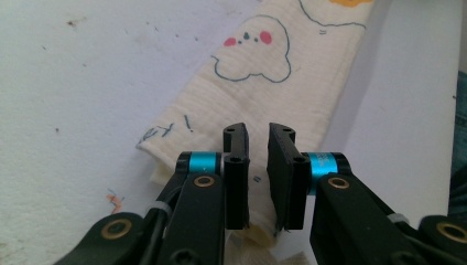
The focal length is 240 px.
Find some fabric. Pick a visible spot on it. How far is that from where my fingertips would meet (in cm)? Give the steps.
Where the fingertips would meet: pixel (254, 148), depth ~ 11.4 cm
Fabric: pixel (271, 78), depth ~ 15.6 cm
Forward = object depth - fingertip depth = 15.6 - 11.4 = 4.2 cm
Right of the fingertips ~ 1.5 cm
Down from the fingertips ~ -4.2 cm
Total distance = sqrt(forward**2 + right**2 + down**2) = sqrt(4.2**2 + 1.5**2 + (-4.2)**2) = 6.1 cm
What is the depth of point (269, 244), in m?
0.098
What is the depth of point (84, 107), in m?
0.136
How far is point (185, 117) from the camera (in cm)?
11.5
